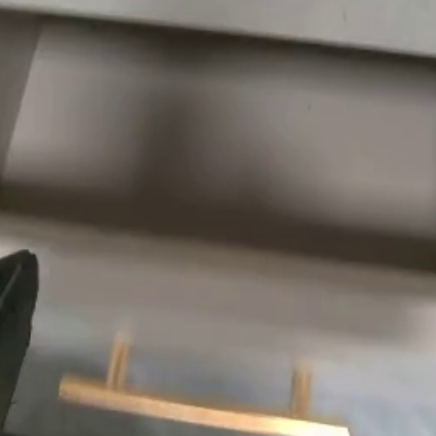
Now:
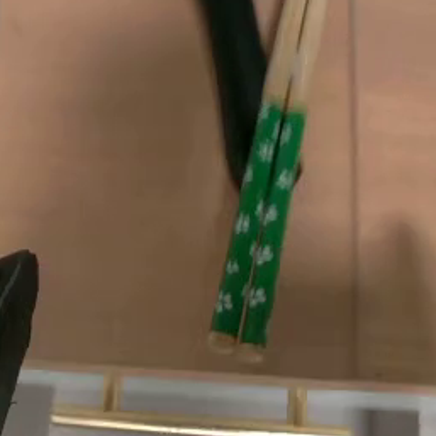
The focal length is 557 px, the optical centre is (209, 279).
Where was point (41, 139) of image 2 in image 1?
out of view
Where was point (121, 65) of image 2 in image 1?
out of view
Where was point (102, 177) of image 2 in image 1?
out of view
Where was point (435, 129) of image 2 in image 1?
out of view
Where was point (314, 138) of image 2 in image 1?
out of view
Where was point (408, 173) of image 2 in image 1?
out of view
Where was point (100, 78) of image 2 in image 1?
out of view
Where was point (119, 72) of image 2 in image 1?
out of view
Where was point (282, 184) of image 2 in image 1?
out of view
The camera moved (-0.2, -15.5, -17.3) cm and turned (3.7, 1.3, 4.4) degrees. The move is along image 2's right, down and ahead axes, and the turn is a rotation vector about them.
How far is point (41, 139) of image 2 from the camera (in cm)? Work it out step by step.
Same point in image 1: out of view, so can't triangulate
Estimated depth ≈ 18.1 cm
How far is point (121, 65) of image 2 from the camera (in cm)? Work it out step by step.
Same point in image 1: out of view, so can't triangulate
Estimated depth ≈ 18.9 cm
